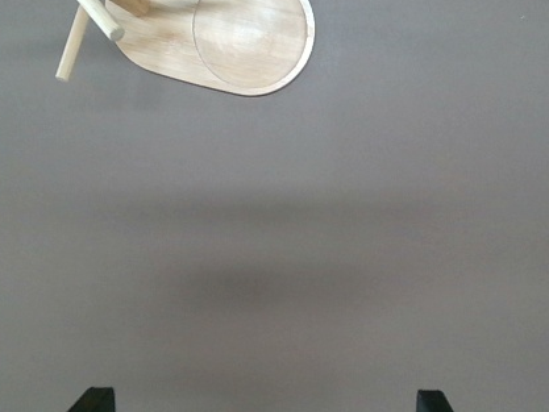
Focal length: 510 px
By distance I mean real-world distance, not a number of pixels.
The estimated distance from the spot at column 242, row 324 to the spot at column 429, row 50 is 37.8 centimetres.
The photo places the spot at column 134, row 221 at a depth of 58.6 centimetres.
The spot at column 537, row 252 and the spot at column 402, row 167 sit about 19.7 centimetres from each other.
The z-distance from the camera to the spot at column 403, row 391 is 62.8 centimetres.
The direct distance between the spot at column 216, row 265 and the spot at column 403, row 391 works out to 28.2 centimetres.
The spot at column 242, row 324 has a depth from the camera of 61.1 centimetres.
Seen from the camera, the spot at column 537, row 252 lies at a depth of 59.1 centimetres.
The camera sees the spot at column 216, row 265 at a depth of 59.6 centimetres.
